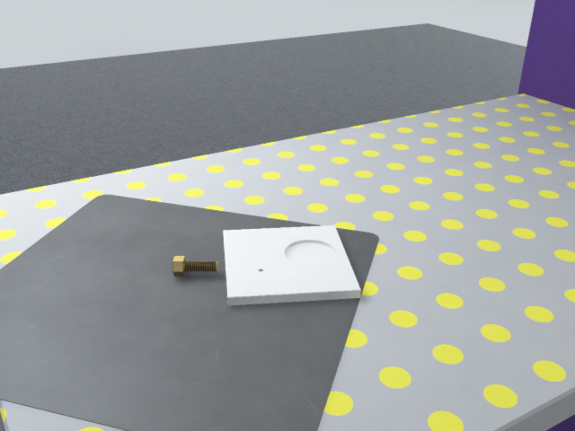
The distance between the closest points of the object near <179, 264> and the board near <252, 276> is 7 mm.
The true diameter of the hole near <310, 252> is 49 mm.
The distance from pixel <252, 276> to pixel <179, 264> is 66 mm.
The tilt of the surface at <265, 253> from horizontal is 0 deg.
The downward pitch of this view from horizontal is 27 deg.
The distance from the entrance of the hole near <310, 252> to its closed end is 4 mm.
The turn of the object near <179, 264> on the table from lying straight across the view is 0 deg.
